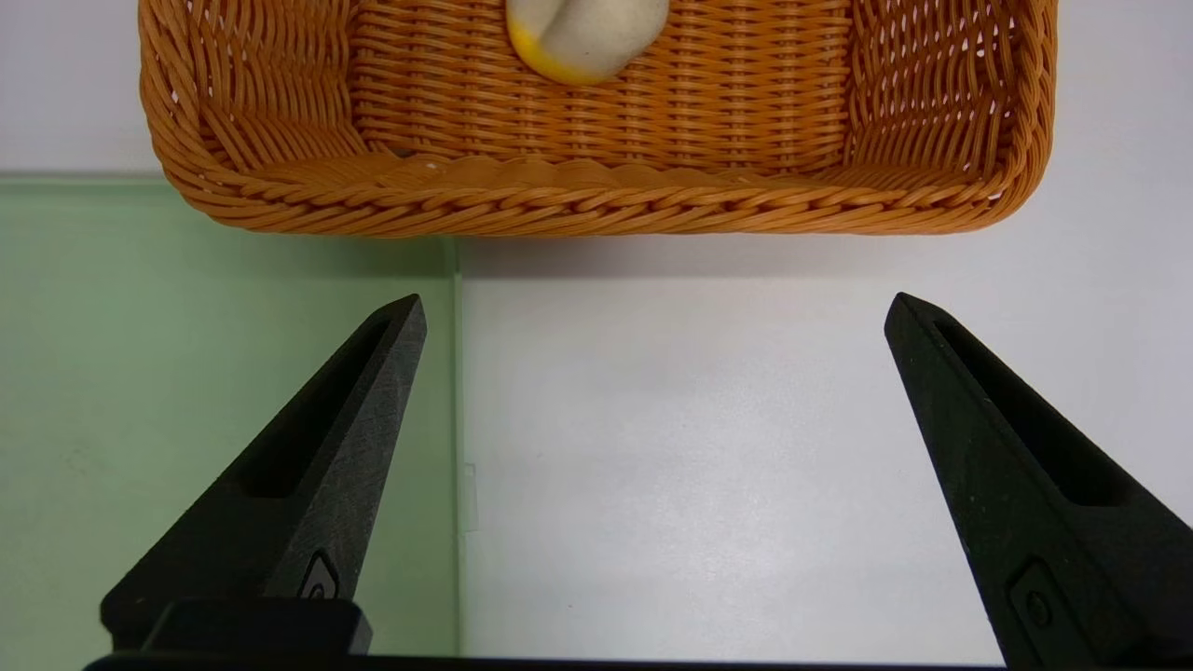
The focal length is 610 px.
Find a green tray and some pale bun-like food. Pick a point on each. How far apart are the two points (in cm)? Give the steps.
Green tray: pixel (186, 392), depth: about 26.8 cm
Pale bun-like food: pixel (588, 33), depth: about 23.4 cm
Gap across the image: about 23.0 cm
Depth gap = 26.8 - 23.4 = 3.4 cm
Distance = sqrt(gap across the image^2 + depth gap^2) = sqrt(23.0^2 + 3.4^2) = 23.2 cm
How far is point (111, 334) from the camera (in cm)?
26.5
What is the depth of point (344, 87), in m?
0.254
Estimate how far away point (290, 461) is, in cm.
8.2
